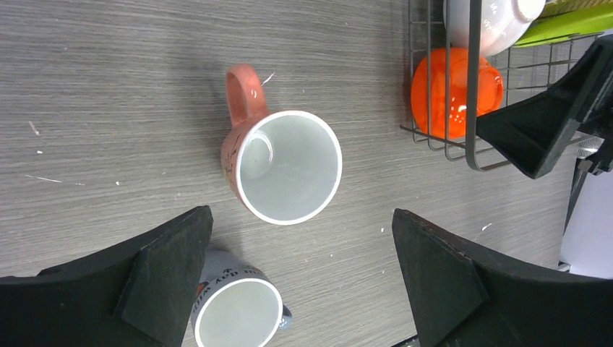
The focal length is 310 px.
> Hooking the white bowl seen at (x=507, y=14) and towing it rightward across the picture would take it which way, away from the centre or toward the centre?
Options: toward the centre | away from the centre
away from the centre
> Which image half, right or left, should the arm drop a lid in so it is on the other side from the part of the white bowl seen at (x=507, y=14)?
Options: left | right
left
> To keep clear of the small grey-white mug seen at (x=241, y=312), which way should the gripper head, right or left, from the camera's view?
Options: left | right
right
